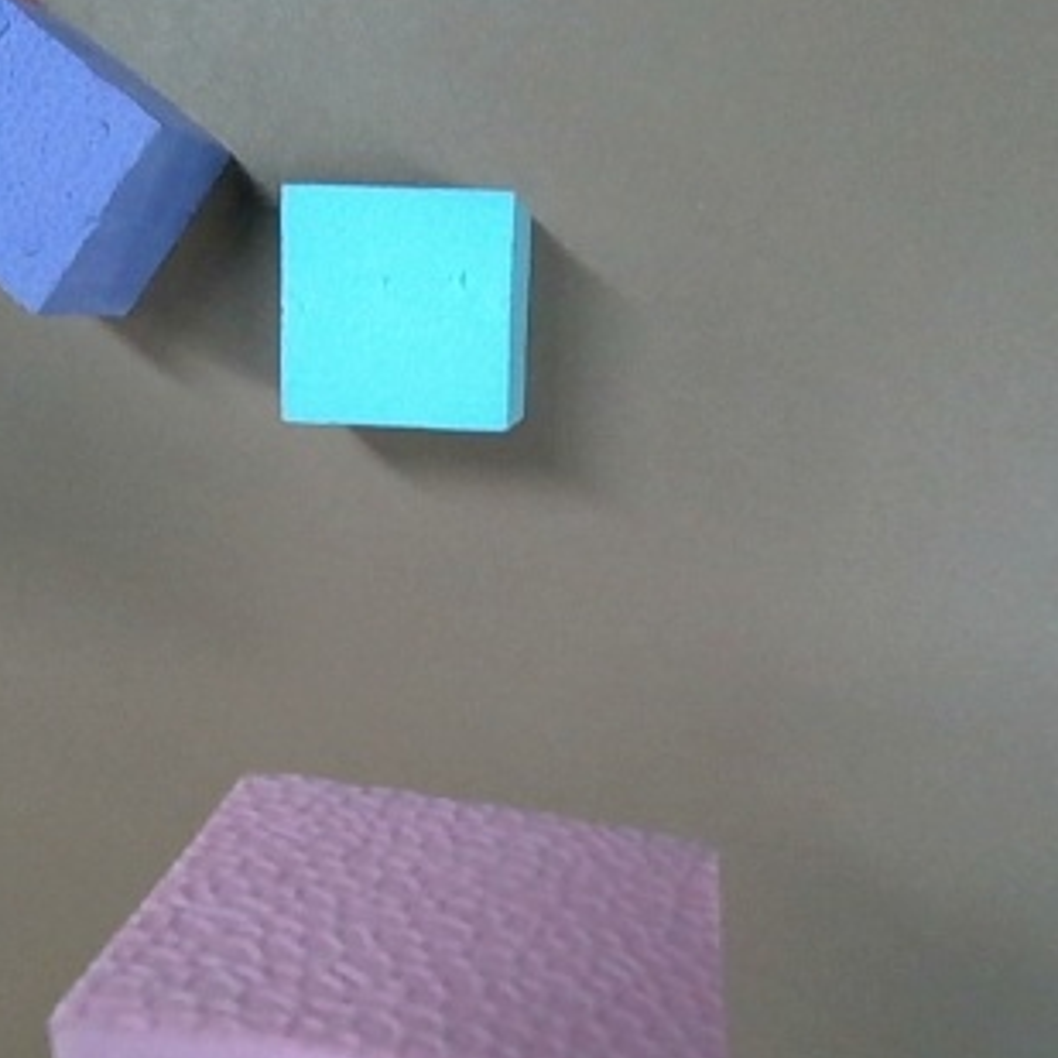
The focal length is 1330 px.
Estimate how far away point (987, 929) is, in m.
0.427
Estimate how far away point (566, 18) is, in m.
0.372
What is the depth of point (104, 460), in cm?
41.5
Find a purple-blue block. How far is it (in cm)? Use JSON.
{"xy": [22, 142], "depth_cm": 33.4}
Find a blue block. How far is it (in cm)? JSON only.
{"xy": [402, 279], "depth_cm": 33.4}
